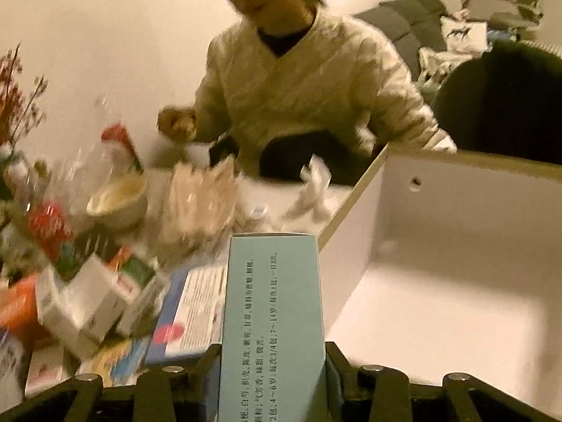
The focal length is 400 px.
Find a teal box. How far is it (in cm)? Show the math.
Position in the image: (271, 342)
Endpoints: (221, 346), (324, 346)
Size in pixels = 324 − 221 = 103 px
Physical size ≈ 3.2 cm
Depth = focal length × physical size / size in pixels = 400 × 3.2 / 103 = 12.4 cm
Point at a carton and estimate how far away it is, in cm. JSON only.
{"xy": [468, 295], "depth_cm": 39.1}
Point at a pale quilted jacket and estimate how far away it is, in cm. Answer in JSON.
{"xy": [305, 93], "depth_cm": 77.5}
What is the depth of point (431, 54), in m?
1.79
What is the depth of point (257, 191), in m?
0.65
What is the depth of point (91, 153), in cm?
63.7
